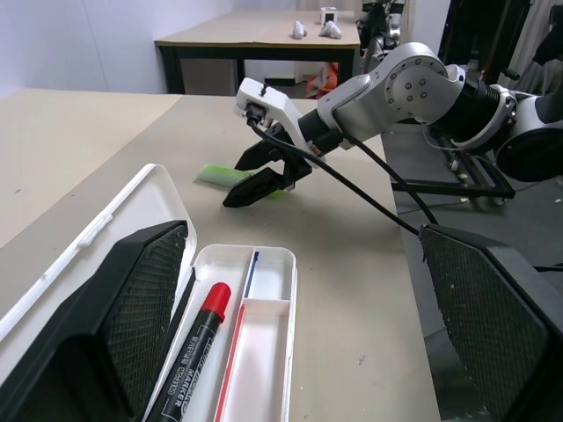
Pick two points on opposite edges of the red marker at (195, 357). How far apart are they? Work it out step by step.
Physical span ≈ 1.7 cm
Edges: (180, 350), (204, 361)
Span in the image = √((204 - 180)² + (361 - 350)²) = 26 px
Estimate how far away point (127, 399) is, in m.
0.07
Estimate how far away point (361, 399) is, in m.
0.22
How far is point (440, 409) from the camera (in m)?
0.22
